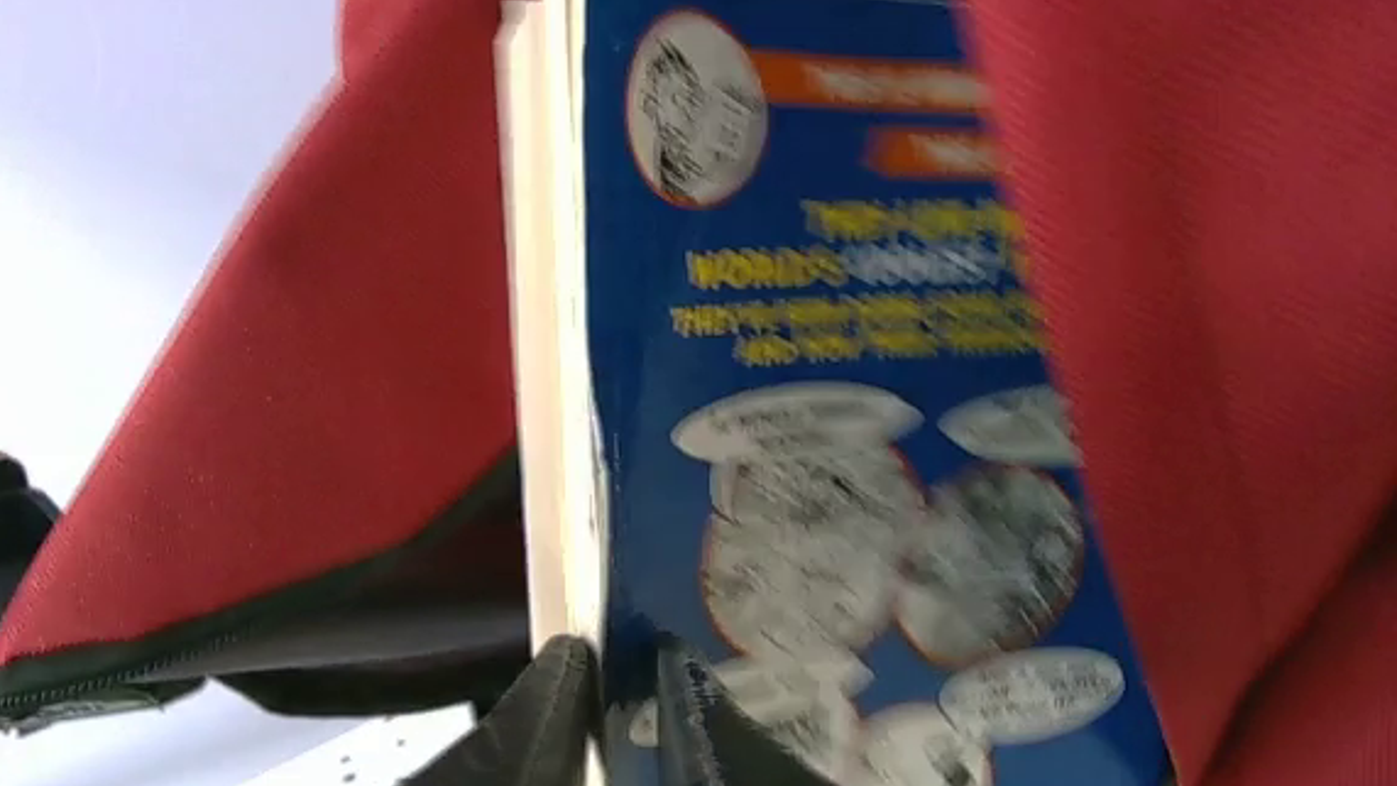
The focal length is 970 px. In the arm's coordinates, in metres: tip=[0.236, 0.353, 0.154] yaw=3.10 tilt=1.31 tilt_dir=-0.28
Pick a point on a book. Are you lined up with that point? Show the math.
Book: at (801, 461)
Spot straight below the gripper: (629, 654)
Offset right in the picture ≈ -0.020 m, after correcting for the viewing angle (in raw pixels, the point is right of the landing spot)
Offset up in the picture ≈ 0.017 m
Picture right, in the arm's axes = (cos(yaw), sin(yaw)) = (cos(3.10), sin(3.10)) = (-0.999, 0.042)
Picture up, in the arm's axes = (-sin(yaw), cos(yaw)) = (-0.042, -0.999)
Move = offset right × picture right + offset up × picture up = -0.020 × (-0.999, 0.042) + 0.017 × (-0.042, -0.999) = (0.019, -0.018) m
New position = tip + move = (0.236, 0.353) + (0.019, -0.018) = (0.255, 0.335) m
Length of the move = √(0.019² + (-0.018)²) = 0.026 m
Lined up (within 0.02 m)? 0.026 ≥ 0.02, so no
